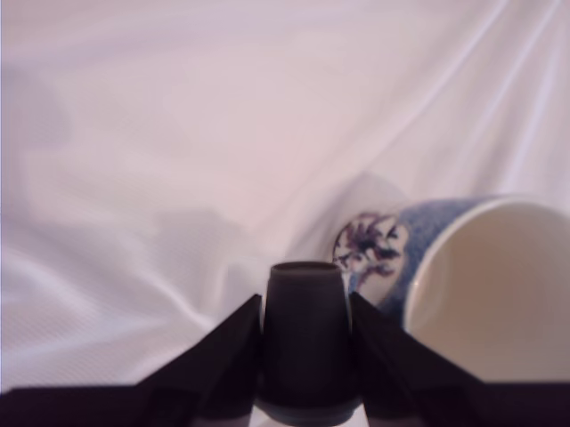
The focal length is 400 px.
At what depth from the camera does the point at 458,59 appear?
224 millimetres

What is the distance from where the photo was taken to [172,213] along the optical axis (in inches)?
7.19

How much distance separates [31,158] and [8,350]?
8.0cm

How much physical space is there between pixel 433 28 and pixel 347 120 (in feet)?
0.244

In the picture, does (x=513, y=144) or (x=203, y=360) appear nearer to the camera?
(x=203, y=360)

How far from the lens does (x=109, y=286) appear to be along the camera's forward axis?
0.579ft

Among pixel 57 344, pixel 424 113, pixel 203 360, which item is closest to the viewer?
pixel 203 360

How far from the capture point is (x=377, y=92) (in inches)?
8.28

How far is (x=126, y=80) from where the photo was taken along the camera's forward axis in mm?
176

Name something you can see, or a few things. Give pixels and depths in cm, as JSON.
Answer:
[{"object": "cup", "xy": [481, 285], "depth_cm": 20.2}, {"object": "dark capsule", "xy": [303, 348], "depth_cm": 10.1}]

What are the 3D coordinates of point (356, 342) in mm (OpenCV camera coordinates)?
(19, 36, 112)

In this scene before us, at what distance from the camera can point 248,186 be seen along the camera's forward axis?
0.192m

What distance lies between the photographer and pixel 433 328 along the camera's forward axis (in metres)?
0.216

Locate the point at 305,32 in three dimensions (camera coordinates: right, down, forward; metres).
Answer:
(0.009, -0.089, 0.200)

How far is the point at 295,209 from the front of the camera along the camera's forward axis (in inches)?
7.87

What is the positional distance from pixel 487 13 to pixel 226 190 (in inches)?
7.19

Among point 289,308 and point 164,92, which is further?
point 164,92

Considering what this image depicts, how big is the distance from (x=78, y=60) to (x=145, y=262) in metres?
0.090
